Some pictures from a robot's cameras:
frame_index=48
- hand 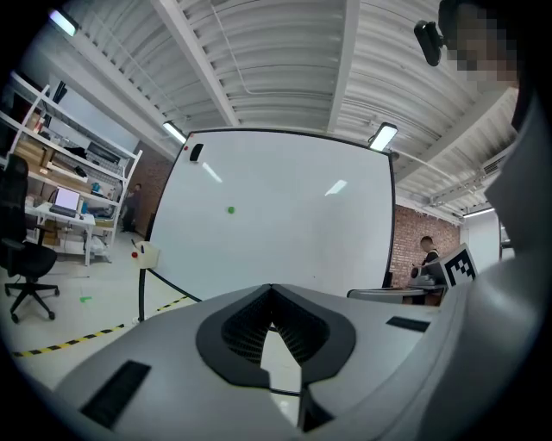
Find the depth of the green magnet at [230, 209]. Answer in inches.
21.8
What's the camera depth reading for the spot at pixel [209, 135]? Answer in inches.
26.2
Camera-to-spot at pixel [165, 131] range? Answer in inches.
79.8
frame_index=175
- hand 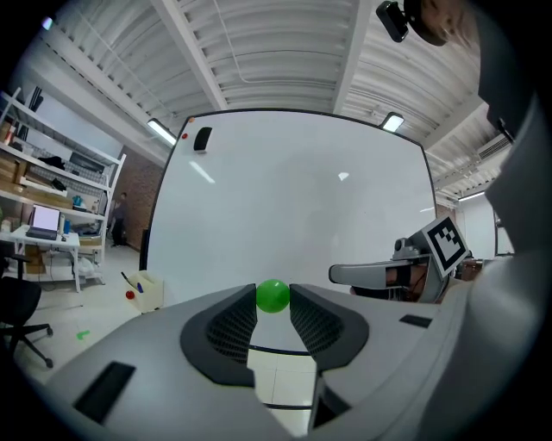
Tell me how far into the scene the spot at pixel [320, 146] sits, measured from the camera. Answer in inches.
16.5
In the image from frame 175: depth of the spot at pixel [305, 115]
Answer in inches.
17.6
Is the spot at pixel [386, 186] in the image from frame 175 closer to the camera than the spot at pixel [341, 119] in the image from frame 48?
yes
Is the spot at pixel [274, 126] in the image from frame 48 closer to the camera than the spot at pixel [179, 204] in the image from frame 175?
no
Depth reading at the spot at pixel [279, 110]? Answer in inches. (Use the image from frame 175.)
18.1
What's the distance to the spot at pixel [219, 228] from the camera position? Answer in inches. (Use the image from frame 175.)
15.4
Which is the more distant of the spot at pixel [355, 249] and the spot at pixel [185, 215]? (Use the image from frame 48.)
spot at pixel [185, 215]
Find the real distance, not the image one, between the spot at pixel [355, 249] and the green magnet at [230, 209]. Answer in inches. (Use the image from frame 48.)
22.0
